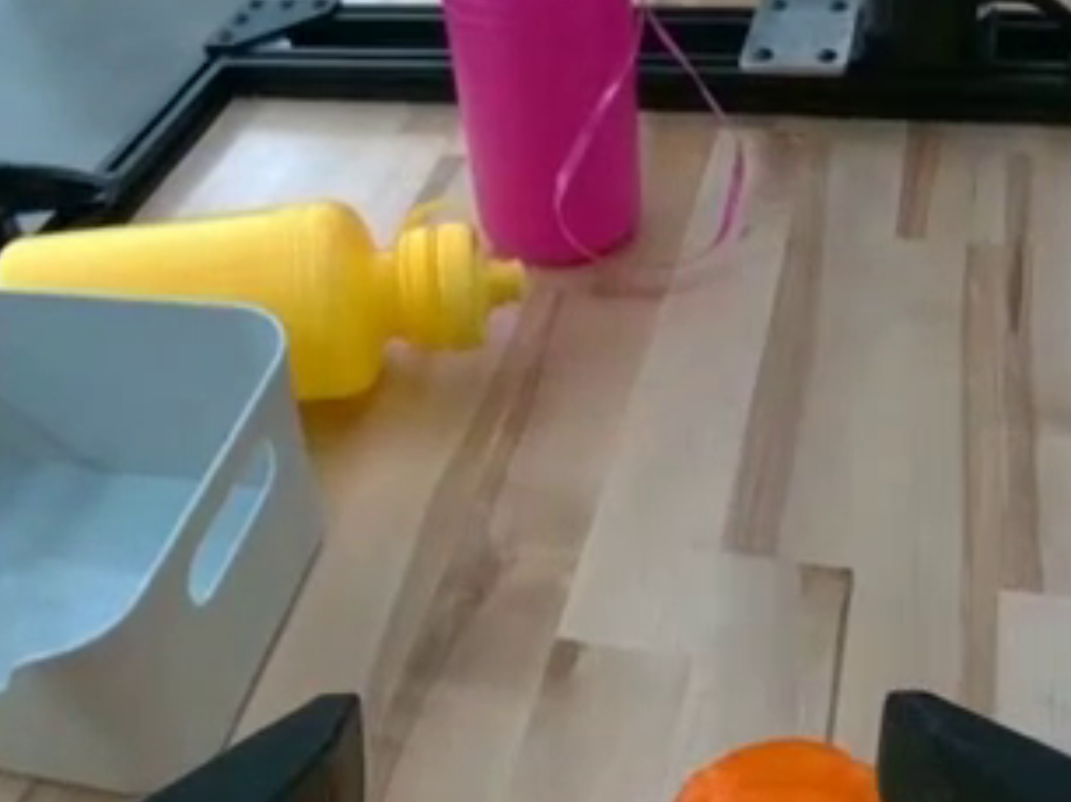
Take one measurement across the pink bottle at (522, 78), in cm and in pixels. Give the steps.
Physical size ≈ 6.9 cm
Endpoints: (456, 80), (634, 75)
Apparent size = √((634 − 456)² + (80 − 75)²) = 178 px
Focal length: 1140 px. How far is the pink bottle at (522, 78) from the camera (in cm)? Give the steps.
Depth = focal length × physical size / apparent size = 1140 × 6.9 / 178 = 44.2 cm
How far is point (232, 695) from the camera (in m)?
0.343
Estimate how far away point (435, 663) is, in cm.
35.5
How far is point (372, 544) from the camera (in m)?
0.393
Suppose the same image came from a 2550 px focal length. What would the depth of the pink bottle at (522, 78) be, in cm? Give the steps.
Depth = focal length × physical size / apparent size = 2550 × 6.9 / 178 = 98.8 cm
